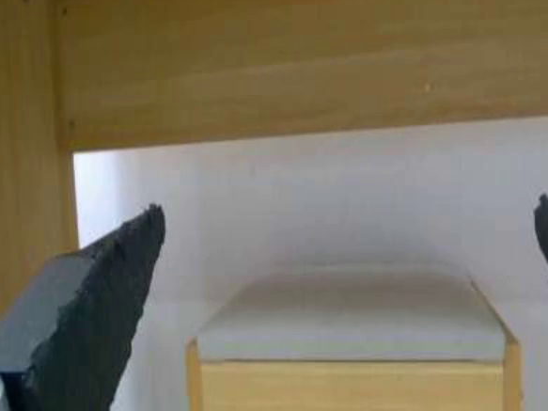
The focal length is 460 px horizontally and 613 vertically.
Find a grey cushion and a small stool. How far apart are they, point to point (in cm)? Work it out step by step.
Grey cushion: pixel (341, 313), depth ≈ 49.6 cm
Small stool: pixel (348, 386), depth ≈ 46.9 cm
Gap across the image ≈ 5.2 cm
Depth gap = 49.6 - 46.9 = 2.7 cm
Total distance = √(gap across the image² + depth gap²) = √(5.2² + 2.7²) = 5.9 cm
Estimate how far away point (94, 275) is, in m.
0.083
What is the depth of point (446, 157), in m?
0.689
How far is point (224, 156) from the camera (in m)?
0.772
